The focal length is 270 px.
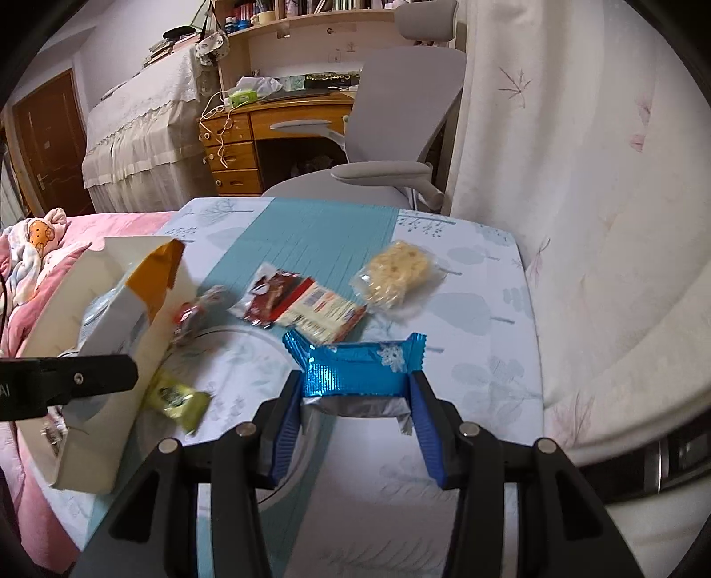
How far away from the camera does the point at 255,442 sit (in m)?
0.073

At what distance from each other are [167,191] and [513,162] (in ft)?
5.638

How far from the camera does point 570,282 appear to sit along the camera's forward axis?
0.683ft

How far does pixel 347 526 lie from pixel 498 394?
0.613 ft

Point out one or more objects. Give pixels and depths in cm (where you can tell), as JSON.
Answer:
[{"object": "cloth-covered table", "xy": [484, 285], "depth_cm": 32.6}, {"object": "grey chair", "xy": [399, 133], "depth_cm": 65.4}, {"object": "blue bar", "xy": [360, 368], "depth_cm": 11.0}, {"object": "pale floral curtain", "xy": [577, 199], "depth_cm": 19.7}, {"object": "red-edged cream pack", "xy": [320, 311], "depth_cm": 28.1}, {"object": "pink blanket", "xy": [53, 267]}]

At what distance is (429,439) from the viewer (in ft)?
0.261

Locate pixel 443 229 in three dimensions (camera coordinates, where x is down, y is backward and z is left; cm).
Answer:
(-12.0, -39.8, -13.4)

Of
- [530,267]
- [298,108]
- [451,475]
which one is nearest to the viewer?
[451,475]

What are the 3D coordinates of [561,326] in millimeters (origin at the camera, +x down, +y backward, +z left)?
(20, -219, -206)

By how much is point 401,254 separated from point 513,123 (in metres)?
0.267

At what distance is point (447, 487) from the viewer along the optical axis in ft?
0.203

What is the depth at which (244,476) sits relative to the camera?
2.22 inches

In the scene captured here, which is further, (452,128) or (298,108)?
(298,108)

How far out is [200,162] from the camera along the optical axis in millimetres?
1193

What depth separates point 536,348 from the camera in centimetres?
26.5

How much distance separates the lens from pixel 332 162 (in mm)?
1499

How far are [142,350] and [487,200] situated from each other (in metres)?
0.538

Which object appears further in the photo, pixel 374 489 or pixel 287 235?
pixel 287 235
